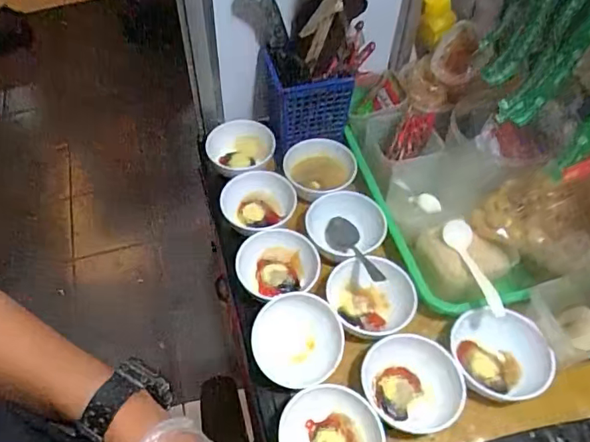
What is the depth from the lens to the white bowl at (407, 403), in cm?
50.4
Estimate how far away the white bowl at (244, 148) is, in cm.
70.5
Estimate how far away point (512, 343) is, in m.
0.49
